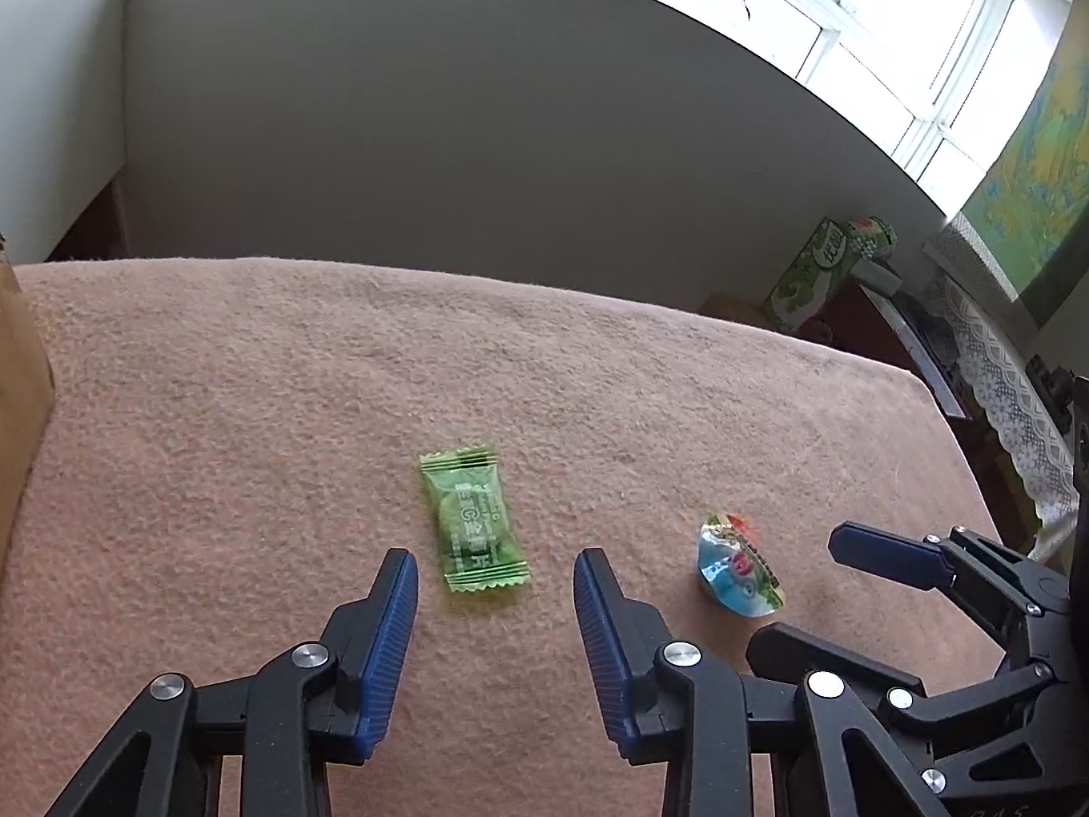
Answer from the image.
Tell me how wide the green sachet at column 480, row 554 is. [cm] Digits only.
2.2
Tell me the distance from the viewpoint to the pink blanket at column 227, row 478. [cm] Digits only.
13.2
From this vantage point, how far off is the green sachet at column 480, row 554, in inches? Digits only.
5.5
